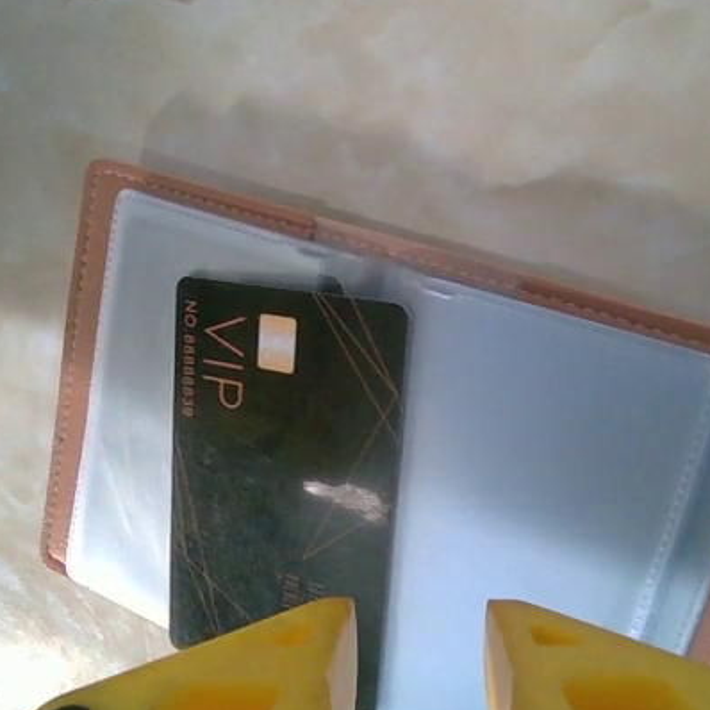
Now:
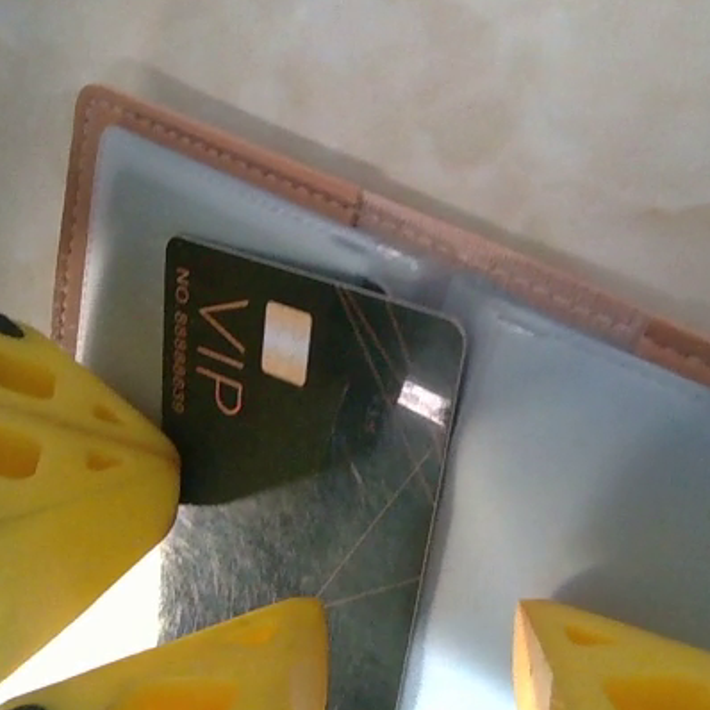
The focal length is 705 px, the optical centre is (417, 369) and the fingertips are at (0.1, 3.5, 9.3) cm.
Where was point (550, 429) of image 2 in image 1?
[466, 362]
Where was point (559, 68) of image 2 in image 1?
[438, 100]
